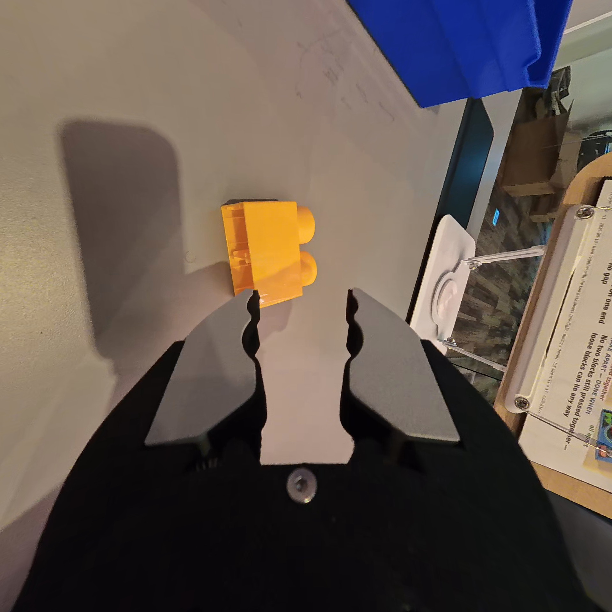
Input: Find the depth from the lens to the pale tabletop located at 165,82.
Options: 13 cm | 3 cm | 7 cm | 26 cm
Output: 13 cm
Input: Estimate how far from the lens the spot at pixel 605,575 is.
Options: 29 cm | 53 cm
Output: 53 cm
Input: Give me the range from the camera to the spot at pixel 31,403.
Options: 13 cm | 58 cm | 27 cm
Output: 13 cm
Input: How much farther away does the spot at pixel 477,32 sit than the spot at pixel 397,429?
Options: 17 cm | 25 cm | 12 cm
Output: 12 cm
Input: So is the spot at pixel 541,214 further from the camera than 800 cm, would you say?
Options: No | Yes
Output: No
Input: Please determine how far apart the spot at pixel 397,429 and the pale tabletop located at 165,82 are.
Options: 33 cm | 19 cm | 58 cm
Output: 19 cm
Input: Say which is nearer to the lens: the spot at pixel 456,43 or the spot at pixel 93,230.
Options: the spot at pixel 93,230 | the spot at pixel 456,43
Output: the spot at pixel 93,230
